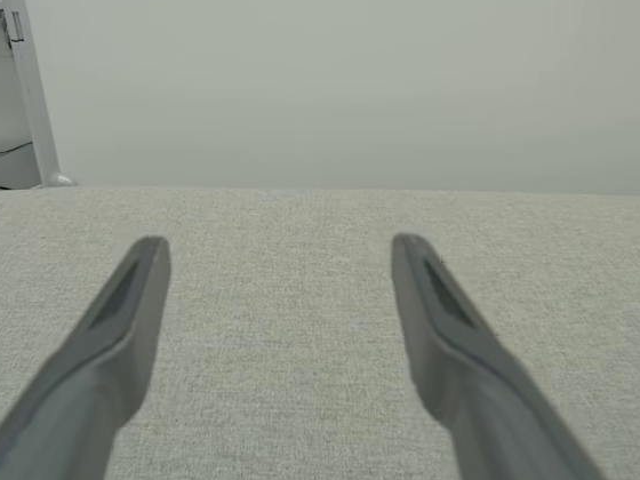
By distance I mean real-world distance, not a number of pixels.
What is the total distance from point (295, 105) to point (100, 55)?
245 mm

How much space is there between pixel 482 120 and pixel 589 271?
0.35m

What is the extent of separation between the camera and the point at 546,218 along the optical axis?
44.1 cm

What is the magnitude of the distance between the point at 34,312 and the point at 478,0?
537mm

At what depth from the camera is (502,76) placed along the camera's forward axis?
2.132 ft

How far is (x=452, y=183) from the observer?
0.72 m

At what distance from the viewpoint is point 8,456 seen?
0.198 feet

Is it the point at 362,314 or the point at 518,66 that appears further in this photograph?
the point at 518,66

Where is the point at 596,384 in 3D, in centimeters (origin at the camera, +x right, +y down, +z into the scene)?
(13.4, 7.0, 28.9)

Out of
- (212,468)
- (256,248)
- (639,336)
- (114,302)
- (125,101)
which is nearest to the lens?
(114,302)

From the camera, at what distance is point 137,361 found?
0.08 meters

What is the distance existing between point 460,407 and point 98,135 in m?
0.71

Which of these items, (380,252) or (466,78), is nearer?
(380,252)

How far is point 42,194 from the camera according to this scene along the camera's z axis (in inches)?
18.27

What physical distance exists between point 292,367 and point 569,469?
0.23 metres

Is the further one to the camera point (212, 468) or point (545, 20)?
point (545, 20)

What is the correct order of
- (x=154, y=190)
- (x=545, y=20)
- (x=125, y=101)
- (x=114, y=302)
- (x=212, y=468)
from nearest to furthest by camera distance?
(x=114, y=302) < (x=212, y=468) < (x=154, y=190) < (x=545, y=20) < (x=125, y=101)

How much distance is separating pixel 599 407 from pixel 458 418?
23.2cm

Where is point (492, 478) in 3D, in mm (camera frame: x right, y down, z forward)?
(21, 29, 71)

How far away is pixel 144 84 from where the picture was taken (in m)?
0.66

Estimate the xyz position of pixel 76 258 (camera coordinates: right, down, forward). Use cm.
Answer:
(-16.4, 1.2, 36.2)

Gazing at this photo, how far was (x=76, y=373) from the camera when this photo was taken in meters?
0.07

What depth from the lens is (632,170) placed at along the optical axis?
713 millimetres
